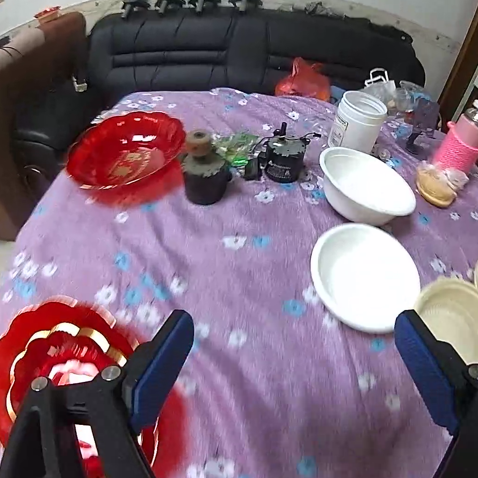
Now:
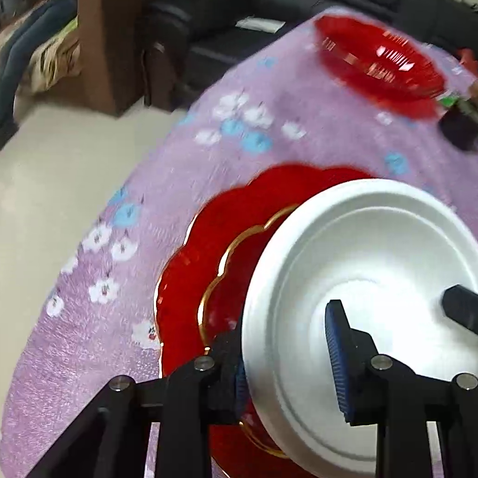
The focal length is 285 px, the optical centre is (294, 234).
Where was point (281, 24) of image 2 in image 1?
hidden
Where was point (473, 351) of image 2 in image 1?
hidden
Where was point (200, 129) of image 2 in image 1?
[5, 291]
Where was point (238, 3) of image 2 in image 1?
[91, 99]
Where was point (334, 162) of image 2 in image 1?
[73, 284]
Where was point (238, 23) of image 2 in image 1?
[92, 121]
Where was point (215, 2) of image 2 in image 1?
[67, 109]
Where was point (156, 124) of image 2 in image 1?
hidden
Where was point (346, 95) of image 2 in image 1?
[93, 211]
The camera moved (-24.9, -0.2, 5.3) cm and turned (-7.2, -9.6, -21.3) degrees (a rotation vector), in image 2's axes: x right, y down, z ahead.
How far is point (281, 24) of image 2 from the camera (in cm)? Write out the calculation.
Same point in image 1: hidden, so can't triangulate
Depth ≈ 105.6 cm
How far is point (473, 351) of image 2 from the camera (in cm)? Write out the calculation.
Same point in image 1: hidden, so can't triangulate
Depth ≈ 12.2 cm
